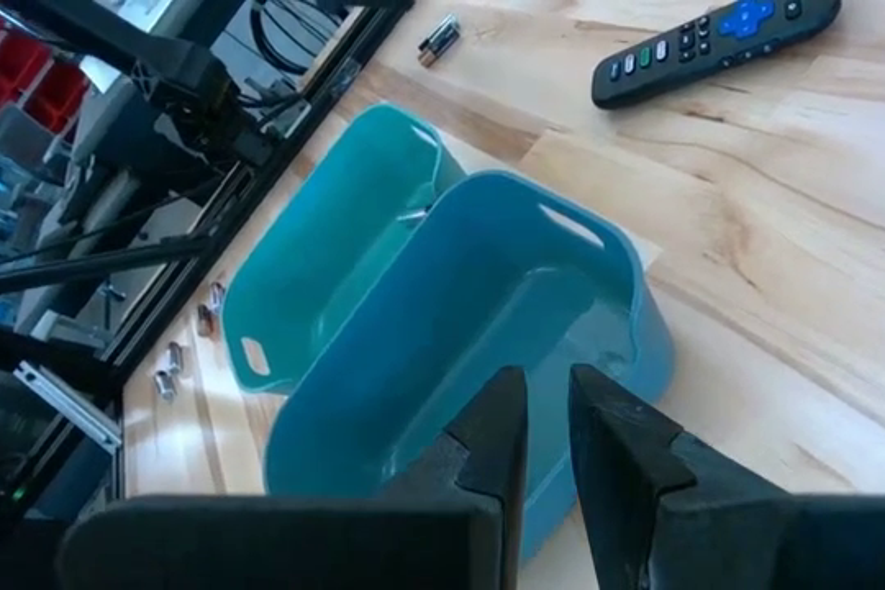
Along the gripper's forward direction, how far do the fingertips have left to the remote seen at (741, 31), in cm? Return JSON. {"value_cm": 23.1}
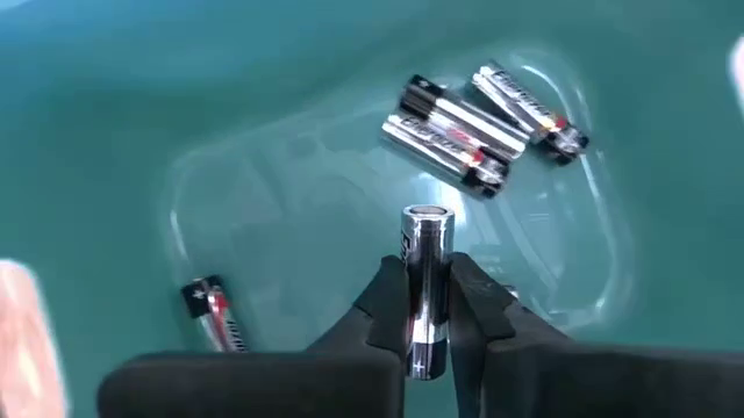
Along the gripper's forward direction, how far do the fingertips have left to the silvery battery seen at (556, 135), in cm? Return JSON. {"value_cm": 4.6}
